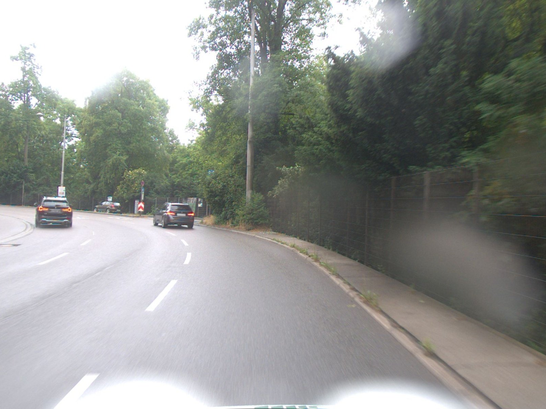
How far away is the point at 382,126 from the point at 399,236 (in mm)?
2860

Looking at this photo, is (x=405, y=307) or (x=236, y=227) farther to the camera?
(x=236, y=227)

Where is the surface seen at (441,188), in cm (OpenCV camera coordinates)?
(296, -26, 972)

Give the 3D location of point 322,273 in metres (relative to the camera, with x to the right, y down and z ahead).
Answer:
(1.09, 1.45, 12.20)

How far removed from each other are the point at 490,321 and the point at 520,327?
76 cm

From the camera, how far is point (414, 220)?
37.8 ft

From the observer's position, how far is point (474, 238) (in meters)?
8.39

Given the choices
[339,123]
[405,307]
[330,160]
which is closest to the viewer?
[405,307]

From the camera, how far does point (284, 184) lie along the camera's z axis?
2734cm

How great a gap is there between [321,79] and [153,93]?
69.2 metres

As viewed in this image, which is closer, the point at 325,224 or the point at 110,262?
the point at 110,262

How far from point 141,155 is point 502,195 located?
66.7 m

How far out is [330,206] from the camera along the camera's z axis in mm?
18427

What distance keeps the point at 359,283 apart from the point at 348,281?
0.69 metres

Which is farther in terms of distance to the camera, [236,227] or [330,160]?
[236,227]

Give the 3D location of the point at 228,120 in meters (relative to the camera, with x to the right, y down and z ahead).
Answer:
(-3.14, -5.64, 38.75)

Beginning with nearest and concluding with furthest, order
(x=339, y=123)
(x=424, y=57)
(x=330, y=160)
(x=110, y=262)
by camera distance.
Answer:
1. (x=424, y=57)
2. (x=339, y=123)
3. (x=110, y=262)
4. (x=330, y=160)

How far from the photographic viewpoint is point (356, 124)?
1166 centimetres

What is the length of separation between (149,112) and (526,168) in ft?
220

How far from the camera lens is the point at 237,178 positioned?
3117 cm

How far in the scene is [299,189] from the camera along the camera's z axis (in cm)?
2593

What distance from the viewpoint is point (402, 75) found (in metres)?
9.10

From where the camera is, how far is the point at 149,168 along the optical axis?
76737mm
